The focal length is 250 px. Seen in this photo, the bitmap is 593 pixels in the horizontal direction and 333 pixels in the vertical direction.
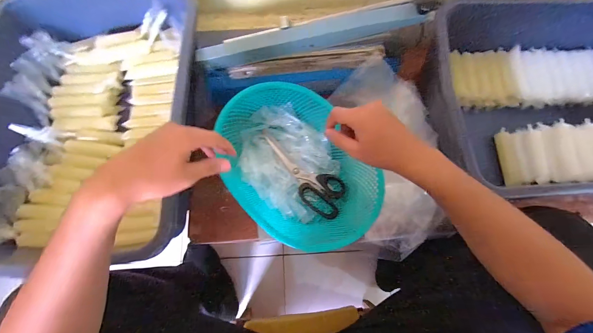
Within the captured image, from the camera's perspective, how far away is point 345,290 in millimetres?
731

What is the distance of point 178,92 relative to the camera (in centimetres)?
40.8

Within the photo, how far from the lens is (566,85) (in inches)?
21.45

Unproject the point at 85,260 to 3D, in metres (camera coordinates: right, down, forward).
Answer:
(-0.198, 0.088, 0.239)

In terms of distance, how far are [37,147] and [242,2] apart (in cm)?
51.3

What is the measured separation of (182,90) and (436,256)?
0.52m

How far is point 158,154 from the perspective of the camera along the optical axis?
0.850ft

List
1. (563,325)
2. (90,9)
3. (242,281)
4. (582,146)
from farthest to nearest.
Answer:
1. (242,281)
2. (90,9)
3. (582,146)
4. (563,325)

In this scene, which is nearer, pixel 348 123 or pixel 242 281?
pixel 348 123

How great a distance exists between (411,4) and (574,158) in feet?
1.39

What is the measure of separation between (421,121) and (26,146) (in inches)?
29.77

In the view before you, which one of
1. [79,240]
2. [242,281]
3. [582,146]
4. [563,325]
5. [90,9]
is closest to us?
[79,240]

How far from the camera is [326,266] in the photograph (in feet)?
2.44

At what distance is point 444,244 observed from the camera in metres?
0.45

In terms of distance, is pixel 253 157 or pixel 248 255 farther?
pixel 248 255

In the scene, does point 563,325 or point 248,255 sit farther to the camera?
point 248,255

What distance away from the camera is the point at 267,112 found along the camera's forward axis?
49.3cm

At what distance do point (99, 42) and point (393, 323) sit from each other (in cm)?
80.0

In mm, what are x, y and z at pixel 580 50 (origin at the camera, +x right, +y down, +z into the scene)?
(628, -257, 565)

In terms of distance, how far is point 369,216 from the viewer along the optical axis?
0.41 m

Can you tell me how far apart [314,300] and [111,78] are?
0.74 meters

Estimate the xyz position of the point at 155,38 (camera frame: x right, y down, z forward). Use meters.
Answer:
(-0.285, -0.260, 0.515)

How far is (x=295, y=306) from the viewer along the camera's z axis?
72.5cm
